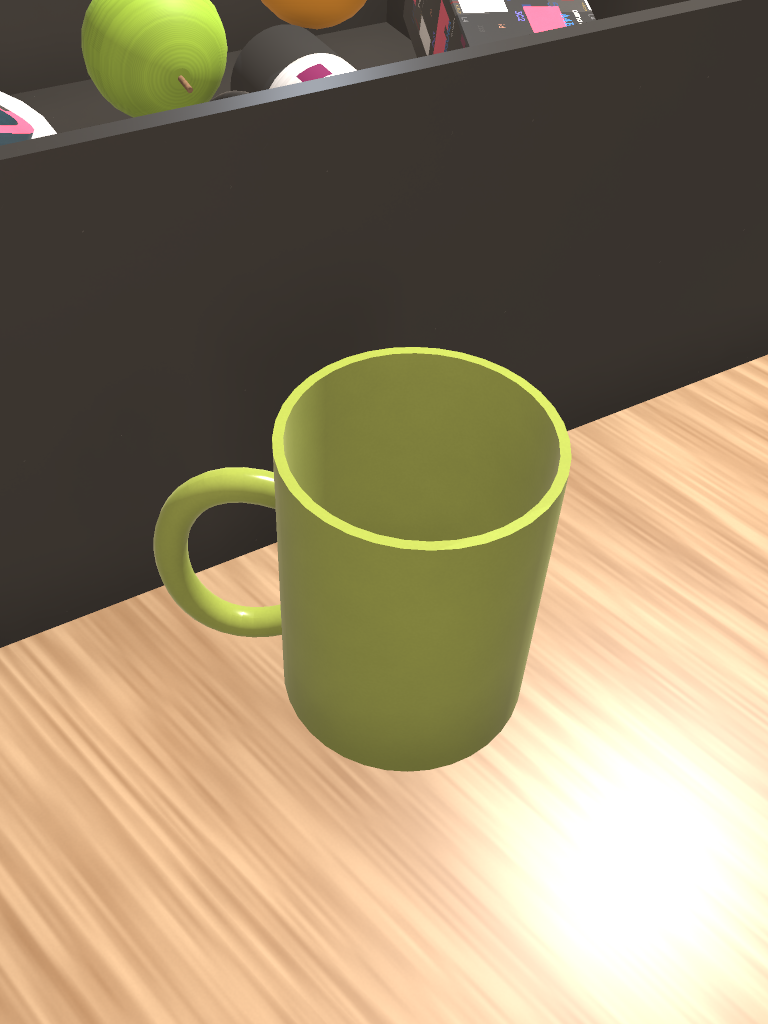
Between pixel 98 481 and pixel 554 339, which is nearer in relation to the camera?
pixel 98 481

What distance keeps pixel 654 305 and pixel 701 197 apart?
0.046 m

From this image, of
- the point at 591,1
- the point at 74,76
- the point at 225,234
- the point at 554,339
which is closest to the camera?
the point at 225,234

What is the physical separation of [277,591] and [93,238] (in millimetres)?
150

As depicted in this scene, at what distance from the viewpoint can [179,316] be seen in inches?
12.30

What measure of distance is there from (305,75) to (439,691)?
362 millimetres

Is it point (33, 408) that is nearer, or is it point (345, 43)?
point (33, 408)

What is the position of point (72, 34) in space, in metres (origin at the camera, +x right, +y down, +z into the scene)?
(-0.183, -0.281, 0.633)

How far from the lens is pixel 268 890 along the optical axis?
310 mm

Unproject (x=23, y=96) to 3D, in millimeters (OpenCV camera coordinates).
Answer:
(-214, -246, 637)

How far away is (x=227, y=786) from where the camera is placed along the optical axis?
0.332m

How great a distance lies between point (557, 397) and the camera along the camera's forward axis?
1.421 feet

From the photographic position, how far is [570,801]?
0.333 meters

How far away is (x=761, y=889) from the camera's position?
316 millimetres

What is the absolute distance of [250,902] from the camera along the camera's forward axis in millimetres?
307

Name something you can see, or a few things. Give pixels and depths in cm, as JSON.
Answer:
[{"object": "mug", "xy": [385, 606], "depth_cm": 28.0}]

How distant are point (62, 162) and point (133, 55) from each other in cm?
20.0

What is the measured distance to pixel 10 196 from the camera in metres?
0.263
